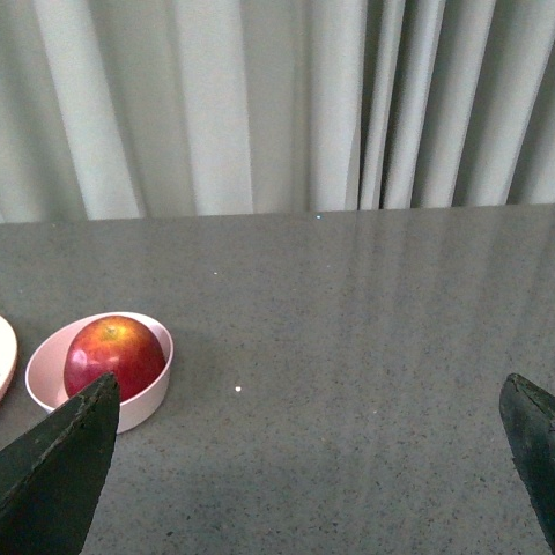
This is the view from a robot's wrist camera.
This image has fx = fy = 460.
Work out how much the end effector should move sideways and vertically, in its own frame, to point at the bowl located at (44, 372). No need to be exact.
left: 0.20 metres and down: 0.19 metres
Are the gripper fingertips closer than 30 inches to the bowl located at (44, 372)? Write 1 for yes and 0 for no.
1
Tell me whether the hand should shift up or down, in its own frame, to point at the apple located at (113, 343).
down
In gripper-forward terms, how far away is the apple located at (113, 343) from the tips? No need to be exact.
0.21 metres
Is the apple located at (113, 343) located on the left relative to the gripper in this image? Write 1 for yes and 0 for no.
1
